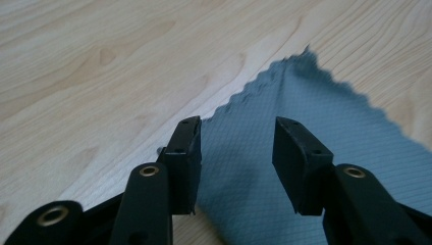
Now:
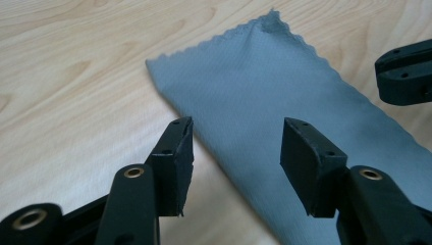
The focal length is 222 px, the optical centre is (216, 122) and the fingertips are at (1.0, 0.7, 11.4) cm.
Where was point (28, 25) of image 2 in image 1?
[26, 99]
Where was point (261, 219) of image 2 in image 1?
out of view
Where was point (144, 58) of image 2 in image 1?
[161, 137]
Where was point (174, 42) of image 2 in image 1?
[196, 109]
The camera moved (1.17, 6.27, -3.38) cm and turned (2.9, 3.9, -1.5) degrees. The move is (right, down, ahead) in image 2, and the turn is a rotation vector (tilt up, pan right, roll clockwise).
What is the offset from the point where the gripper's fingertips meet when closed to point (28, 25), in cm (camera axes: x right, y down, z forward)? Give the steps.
Match in image 1: (26, 99)
Lens distortion: small
With the camera's turn undone = (26, 99) rotated by (-2.9, -3.9, 1.5) degrees = (0, 104)
Parallax in y = 104 - 25 = 79 px
Pixels from centre = 104 - 122 = -18 px
Depth = (focal length · move down - pixels from centre · move ahead) / parallax = (222 · 6.27 - (-18) · (-3.38)) / 79 = (1391.94 - 60.84) / 79 = 1331.1 / 79 = 16.8 cm
Right of the camera ≈ -14.4 cm
Down from the camera ≈ -7.5 cm
Offset = (right, down, depth) - fingertips = (-14.4, -7.5, 16.8) - (1.0, 0.7, 11.4) = (-15.4, -8.2, 5.4) cm
Between the fingers? no
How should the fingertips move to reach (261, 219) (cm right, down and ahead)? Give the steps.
Match in image 1: out of view, so can't triangulate
Depth by eye ≈ 12.2 cm
Right of the camera = (x - centre x) · depth / focal length = (261 - 216) · 12.2 / 222 = 2.5 cm
Down from the camera = (y - centre y) · depth / focal length = (219 - 122) · 12.2 / 222 = 5.3 cm
Offset = (right, down, depth) - fingertips = (2.5, 5.3, 12.2) - (1.0, 0.7, 11.4) = (1.5, 4.6, 0.8) cm
Between the fingers? no
